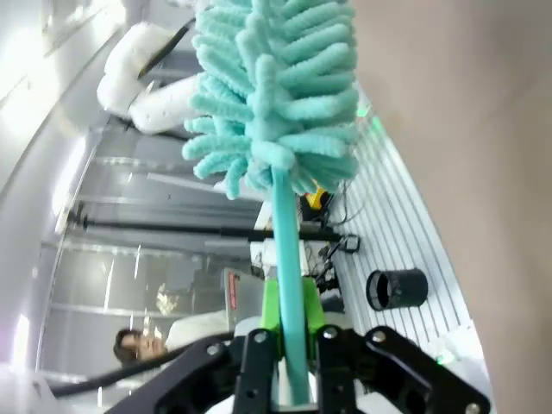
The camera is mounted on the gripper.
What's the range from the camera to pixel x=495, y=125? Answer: Pixel x=495, y=125 sits about 28 cm away.
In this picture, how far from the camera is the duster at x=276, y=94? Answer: 13 cm.
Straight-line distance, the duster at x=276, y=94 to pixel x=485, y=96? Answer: 30 cm
